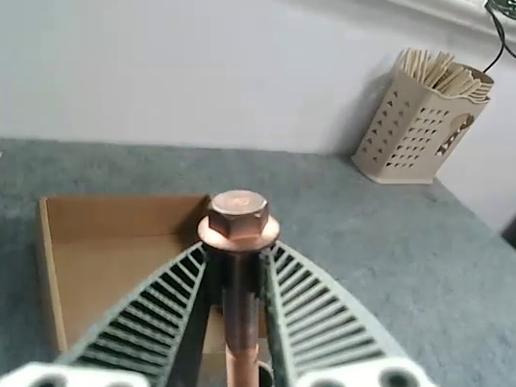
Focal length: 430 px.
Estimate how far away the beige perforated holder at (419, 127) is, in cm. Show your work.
True span ≈ 15.4 cm
Edge pixels: (392, 183), (438, 93)
Apparent span = √((438 − 392)² + (183 − 93)²) = 101 px
Distance = focal length × true span ÷ apparent span = 430 × 15.4 ÷ 101 = 65.6 cm
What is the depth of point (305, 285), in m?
0.105
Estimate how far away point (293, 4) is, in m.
0.496
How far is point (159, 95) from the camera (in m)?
0.496
